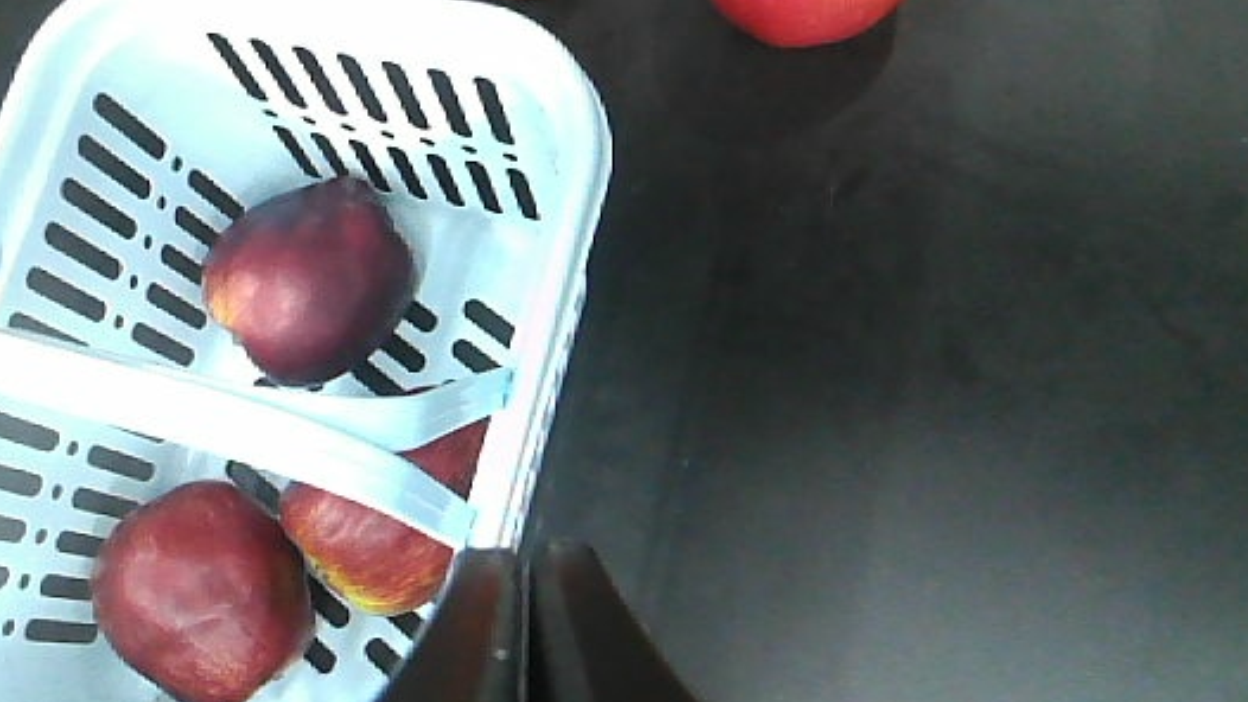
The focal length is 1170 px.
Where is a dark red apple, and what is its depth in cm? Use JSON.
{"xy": [198, 579], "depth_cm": 42.4}
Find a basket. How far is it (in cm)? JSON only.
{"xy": [60, 383], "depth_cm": 24.8}
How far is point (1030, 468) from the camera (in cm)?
44.6
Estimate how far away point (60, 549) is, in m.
0.46
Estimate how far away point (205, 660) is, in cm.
42.2
